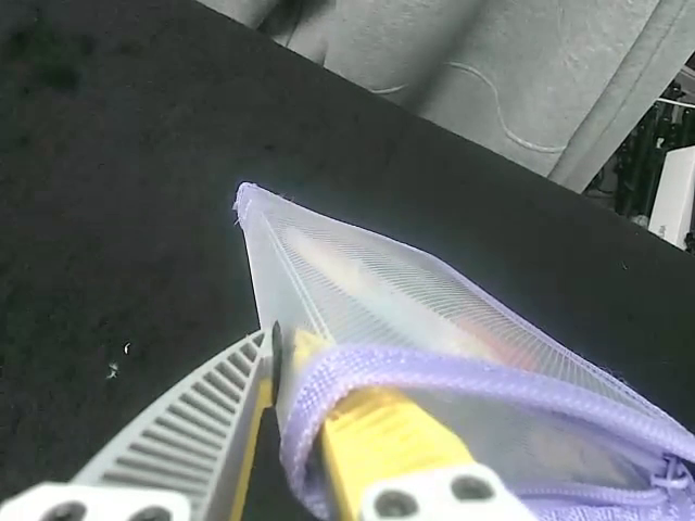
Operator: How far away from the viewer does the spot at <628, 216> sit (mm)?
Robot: Approximately 1134 mm.
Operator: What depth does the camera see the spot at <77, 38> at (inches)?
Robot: Approximately 14.1 in.
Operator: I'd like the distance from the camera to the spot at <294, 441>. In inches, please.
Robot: Approximately 4.1 in.
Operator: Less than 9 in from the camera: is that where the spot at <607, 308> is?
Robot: No.
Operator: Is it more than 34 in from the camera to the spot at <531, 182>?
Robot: No.
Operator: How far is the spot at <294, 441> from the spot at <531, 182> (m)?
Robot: Approximately 0.337 m.
